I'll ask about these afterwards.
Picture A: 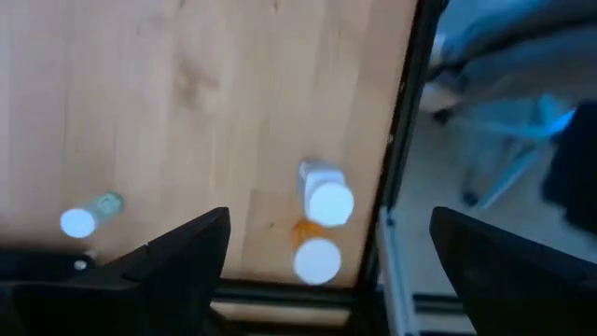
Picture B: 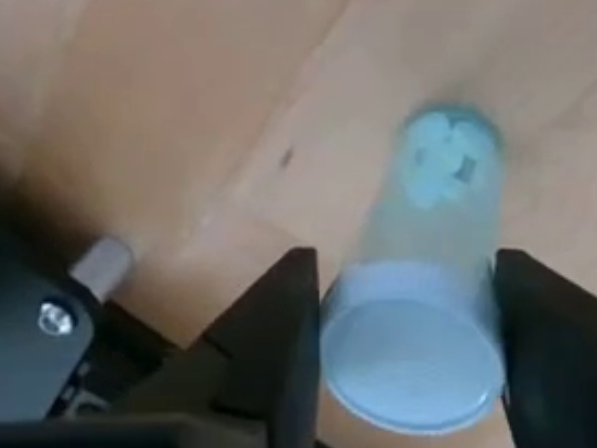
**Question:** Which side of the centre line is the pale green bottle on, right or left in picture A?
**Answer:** Left

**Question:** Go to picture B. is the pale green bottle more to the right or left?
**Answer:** Right

